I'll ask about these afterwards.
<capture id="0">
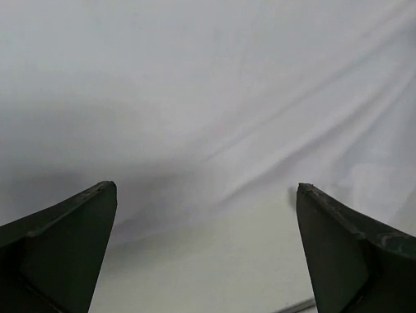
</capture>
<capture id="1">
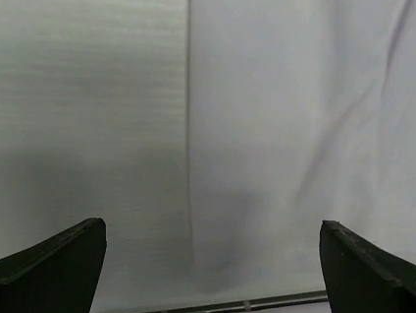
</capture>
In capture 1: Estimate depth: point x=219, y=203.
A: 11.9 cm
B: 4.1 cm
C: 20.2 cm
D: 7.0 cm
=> C
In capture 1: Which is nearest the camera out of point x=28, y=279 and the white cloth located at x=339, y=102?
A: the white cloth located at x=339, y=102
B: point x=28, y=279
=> B
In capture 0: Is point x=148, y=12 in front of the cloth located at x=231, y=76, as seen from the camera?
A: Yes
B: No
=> A
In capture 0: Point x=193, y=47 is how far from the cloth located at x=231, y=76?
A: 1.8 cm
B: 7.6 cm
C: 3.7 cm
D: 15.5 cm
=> C
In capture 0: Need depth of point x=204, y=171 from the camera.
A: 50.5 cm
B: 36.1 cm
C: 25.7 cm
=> C
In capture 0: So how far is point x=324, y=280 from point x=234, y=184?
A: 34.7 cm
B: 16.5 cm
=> B
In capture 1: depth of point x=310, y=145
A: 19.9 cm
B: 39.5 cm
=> A
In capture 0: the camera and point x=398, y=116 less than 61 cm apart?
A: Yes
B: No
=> A
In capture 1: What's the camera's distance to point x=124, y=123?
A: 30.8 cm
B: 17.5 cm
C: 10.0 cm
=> B
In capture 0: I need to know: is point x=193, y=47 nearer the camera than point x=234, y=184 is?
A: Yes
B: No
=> A
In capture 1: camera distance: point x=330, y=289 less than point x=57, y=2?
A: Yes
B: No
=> A
